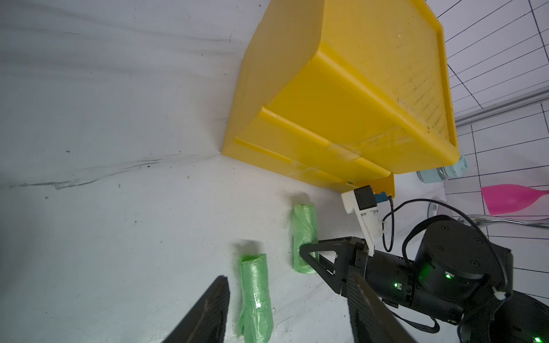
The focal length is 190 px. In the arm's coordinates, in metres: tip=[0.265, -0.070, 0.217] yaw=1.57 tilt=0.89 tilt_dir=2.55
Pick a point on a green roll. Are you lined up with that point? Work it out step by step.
Green roll: pixel (304, 226)
Spot straight below the gripper: (199, 243)
Error right in the image ≈ 0.154 m
Error up in the image ≈ 0.017 m
Image right, in the arm's axes = (cos(yaw), sin(yaw)) = (cos(1.57), sin(1.57)) = (0.001, 1.000)
Image up, in the arm's axes = (-sin(yaw), cos(yaw)) = (-1.000, 0.001)
Move = error right · image right + error up · image up = 0.154 · (0.001, 1.000) + 0.017 · (-1.000, 0.001) = (-0.017, 0.154) m
Target = tip + move = (0.265, -0.070) + (-0.017, 0.154) = (0.248, 0.084) m
Length of the move = √((-0.017)² + 0.154²) = 0.155 m
Lined up (within 0.02 m)? 0.155 ≥ 0.02, so no
